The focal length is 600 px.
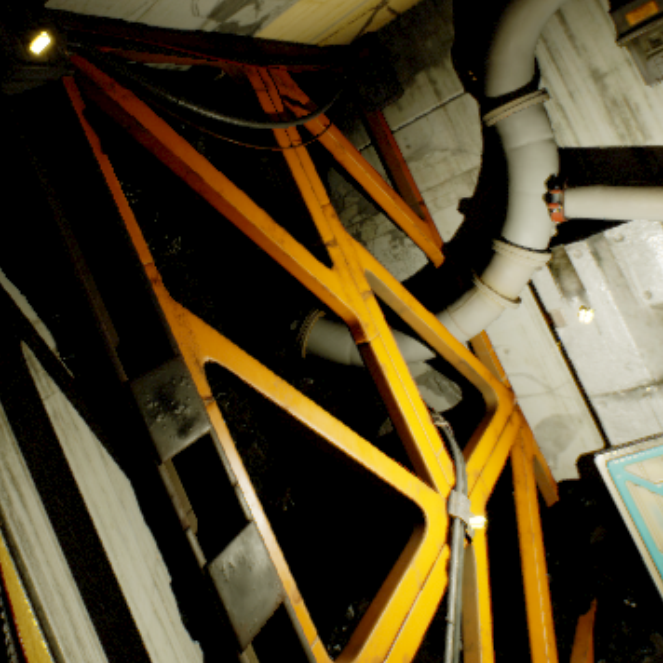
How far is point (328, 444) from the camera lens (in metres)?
4.57

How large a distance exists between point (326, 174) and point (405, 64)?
1699 mm

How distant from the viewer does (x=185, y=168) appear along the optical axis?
4088mm

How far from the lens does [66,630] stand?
106 inches

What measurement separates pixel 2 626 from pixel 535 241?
5.58 metres

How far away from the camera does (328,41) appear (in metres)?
6.42

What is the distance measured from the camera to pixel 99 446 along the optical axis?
4571 millimetres

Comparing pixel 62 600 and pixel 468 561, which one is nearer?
pixel 62 600

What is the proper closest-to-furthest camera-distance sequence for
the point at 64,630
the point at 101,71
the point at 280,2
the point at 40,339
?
the point at 64,630, the point at 101,71, the point at 40,339, the point at 280,2

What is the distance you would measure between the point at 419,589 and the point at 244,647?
1.94 m

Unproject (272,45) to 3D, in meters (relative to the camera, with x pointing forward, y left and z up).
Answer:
(5.53, 0.58, 2.84)

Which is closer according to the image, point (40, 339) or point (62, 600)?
point (62, 600)

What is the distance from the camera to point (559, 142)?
649cm

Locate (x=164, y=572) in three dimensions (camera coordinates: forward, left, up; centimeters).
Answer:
(511, 141, -195)

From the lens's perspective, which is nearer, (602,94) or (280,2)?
(280,2)

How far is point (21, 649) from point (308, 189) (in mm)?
3960

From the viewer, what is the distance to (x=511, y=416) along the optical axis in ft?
24.2

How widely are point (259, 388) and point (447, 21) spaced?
4.92 metres

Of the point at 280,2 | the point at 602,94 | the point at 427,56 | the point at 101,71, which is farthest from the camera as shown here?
the point at 427,56

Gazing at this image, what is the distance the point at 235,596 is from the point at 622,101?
5724mm

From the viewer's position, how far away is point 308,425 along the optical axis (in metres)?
4.36

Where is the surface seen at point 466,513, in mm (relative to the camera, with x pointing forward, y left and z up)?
(5556, -1082, -1477)

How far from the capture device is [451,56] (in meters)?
6.62
